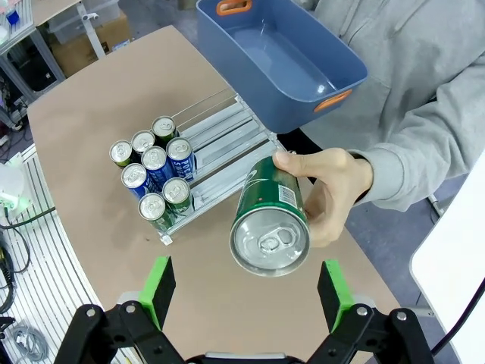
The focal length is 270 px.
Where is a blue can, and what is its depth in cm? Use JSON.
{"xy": [154, 157], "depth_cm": 51.8}
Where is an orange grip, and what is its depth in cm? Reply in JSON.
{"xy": [223, 11], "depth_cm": 43.6}
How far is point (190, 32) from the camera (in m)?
1.959
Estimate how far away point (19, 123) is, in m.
1.532
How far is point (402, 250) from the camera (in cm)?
159.5
